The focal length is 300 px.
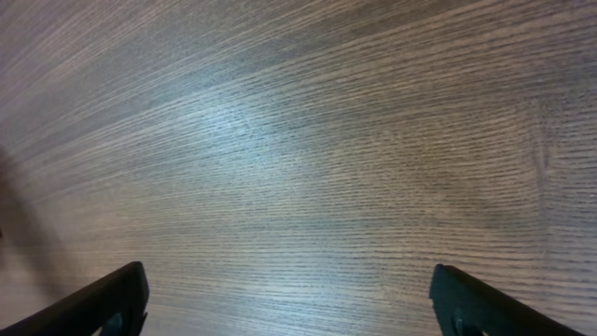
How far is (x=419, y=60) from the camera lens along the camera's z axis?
14.1 cm

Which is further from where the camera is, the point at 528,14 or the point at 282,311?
the point at 282,311

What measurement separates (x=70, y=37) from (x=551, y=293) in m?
0.37

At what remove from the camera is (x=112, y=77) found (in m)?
0.24

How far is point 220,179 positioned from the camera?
0.689 ft

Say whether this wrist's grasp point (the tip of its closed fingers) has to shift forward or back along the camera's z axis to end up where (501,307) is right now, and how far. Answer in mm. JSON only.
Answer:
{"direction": "back", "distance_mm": 29}

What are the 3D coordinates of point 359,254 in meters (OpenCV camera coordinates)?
(0.037, 0.050, 0.174)

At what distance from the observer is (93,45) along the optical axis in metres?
0.24

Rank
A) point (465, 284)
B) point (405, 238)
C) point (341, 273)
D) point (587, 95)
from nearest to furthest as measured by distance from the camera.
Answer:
1. point (465, 284)
2. point (587, 95)
3. point (405, 238)
4. point (341, 273)

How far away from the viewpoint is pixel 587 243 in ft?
0.42

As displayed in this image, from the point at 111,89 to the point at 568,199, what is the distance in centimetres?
29.8

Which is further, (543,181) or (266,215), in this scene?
(266,215)

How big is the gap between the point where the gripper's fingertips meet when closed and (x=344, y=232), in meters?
0.09

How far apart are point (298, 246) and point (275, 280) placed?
1.36 inches

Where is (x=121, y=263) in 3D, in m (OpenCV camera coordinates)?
(-0.167, 0.093, 0.288)

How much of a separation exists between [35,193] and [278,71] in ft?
1.11

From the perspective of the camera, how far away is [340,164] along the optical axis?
168 millimetres

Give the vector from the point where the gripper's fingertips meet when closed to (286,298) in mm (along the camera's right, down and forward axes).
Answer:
(-6, 55, 111)

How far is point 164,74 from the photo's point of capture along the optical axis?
0.21 meters

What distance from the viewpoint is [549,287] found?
0.446ft

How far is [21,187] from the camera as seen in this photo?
350 mm

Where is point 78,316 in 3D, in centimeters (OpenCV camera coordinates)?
(-4.6, 3.2, 6.4)

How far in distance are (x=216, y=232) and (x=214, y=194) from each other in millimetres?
29

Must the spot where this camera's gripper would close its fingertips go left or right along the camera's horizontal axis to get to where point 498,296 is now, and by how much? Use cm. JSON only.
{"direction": "right", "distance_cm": 4.8}

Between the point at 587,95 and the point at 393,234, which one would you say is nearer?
the point at 587,95

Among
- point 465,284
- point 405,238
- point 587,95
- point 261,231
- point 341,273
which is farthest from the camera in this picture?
point 261,231

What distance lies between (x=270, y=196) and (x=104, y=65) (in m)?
0.17
